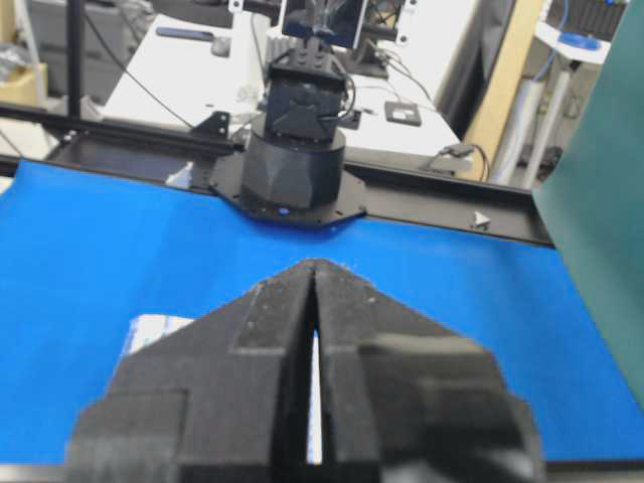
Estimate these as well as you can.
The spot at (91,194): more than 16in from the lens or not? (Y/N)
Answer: Y
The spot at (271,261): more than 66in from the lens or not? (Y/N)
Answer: N
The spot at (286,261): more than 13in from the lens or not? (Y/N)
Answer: Y
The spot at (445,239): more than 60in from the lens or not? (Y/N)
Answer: N
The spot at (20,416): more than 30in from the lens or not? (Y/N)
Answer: N
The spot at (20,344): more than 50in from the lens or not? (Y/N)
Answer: N
